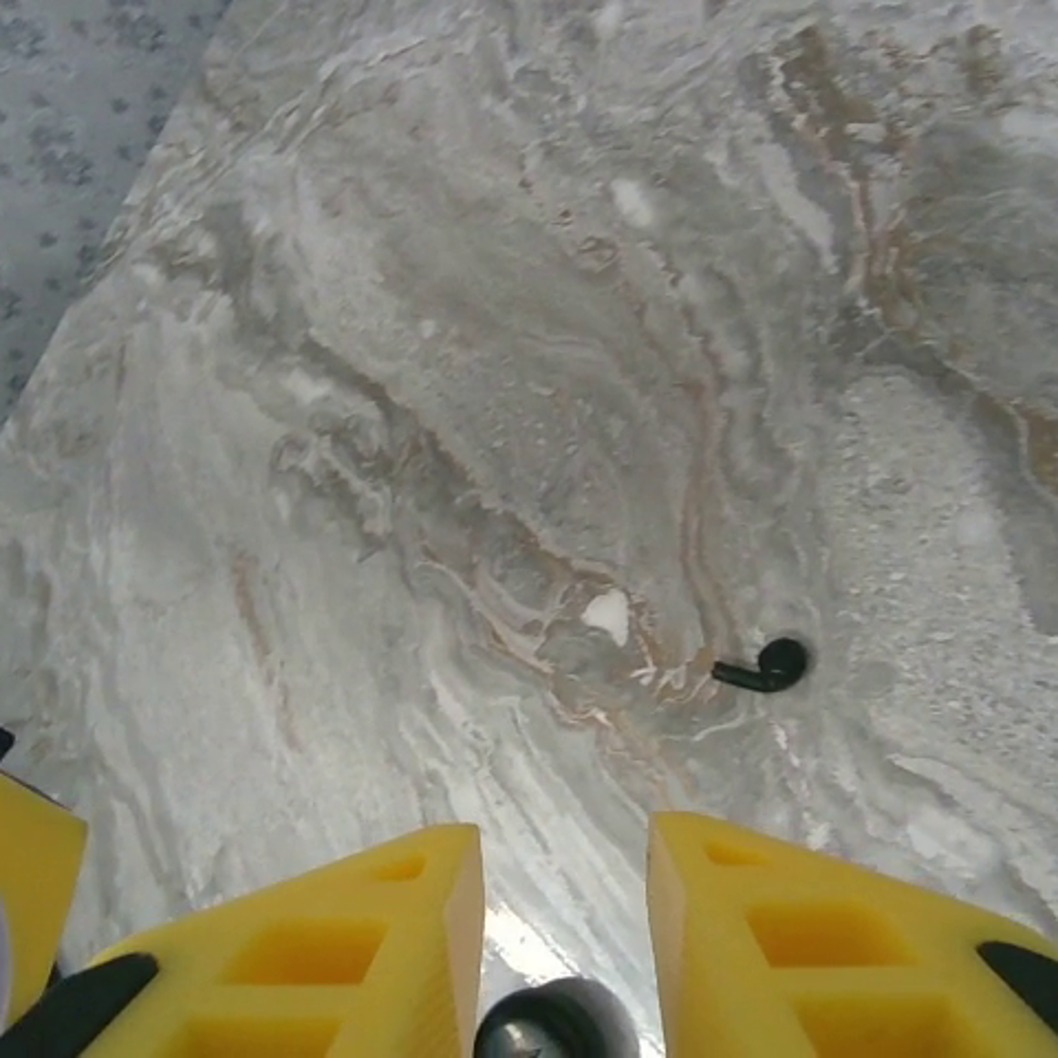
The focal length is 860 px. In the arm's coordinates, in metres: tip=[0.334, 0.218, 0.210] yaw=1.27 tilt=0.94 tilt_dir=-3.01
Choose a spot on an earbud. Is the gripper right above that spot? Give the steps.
Earbud: at (783, 660)
Where the gripper would land: (899, 859)
Gap right in the picture: about -0.025 m
Gap up in the picture: about 0.061 m
Picture right, in the arm's axes = (cos(yaw), sin(yaw)) = (cos(1.27), sin(1.27)) = (0.296, 0.955)
Picture up, in the arm's axes = (-sin(yaw), cos(yaw)) = (-0.955, 0.296)
Move = gap right * picture right + gap up * picture up = -0.025 * (0.296, 0.955) + 0.061 * (-0.955, 0.296) = (-0.066, -0.006) m
New position = tip + move = (0.334, 0.218) + (-0.066, -0.006) = (0.268, 0.212) m
Distance to move = sqrt((-0.066)^2 + (-0.006)^2) = 0.066 m
Lined up (within 0.02 m)? 0.066 >= 0.02, so no
